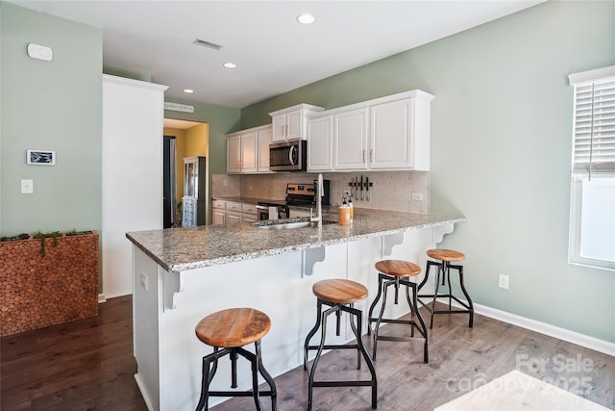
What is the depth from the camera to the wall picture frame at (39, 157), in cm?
289.5
